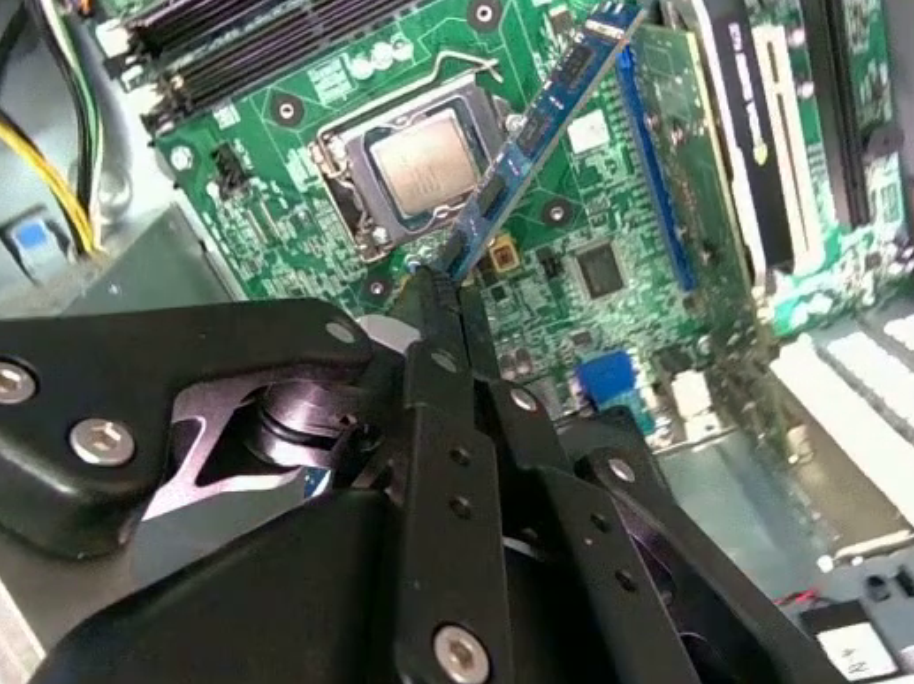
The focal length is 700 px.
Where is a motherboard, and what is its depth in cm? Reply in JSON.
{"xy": [331, 89], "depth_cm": 24.5}
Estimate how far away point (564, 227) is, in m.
0.267
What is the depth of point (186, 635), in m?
0.062
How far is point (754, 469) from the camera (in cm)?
24.0
